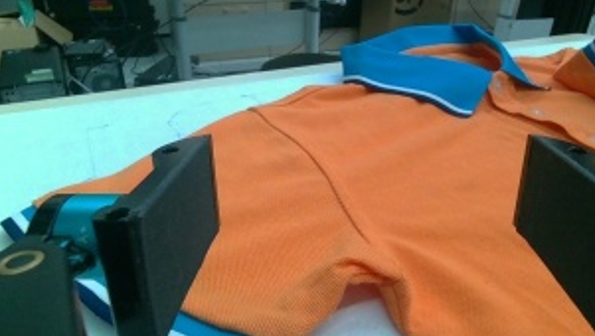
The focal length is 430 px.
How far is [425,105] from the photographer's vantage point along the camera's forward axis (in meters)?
0.324

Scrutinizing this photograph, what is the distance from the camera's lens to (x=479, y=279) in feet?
0.588

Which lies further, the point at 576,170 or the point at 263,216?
the point at 263,216

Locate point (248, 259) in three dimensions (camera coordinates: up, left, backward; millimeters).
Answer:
(-39, 21, -187)

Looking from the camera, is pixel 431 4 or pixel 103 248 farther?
pixel 431 4

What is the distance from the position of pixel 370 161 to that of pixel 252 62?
220.5 centimetres

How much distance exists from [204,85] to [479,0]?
100.64 inches

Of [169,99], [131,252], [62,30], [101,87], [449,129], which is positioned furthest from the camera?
[62,30]

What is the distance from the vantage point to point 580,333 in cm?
15.6

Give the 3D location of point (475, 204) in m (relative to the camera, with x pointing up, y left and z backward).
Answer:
(-0.020, -0.097, -0.228)

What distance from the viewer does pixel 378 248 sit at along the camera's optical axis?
0.647ft

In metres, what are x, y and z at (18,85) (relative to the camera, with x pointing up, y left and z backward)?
(0.237, 0.799, -1.287)

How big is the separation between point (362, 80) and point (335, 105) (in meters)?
0.039

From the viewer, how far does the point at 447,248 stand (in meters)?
0.197

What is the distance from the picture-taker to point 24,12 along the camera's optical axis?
2002 millimetres

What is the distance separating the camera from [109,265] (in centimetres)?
7.0

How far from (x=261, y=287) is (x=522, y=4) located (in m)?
2.876

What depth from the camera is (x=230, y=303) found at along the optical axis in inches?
6.41

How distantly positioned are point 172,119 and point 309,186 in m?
0.126

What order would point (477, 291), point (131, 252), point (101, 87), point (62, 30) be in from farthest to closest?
point (62, 30) > point (101, 87) > point (477, 291) > point (131, 252)

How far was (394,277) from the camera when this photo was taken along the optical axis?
0.544 ft

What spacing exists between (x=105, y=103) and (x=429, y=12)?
2.633 meters
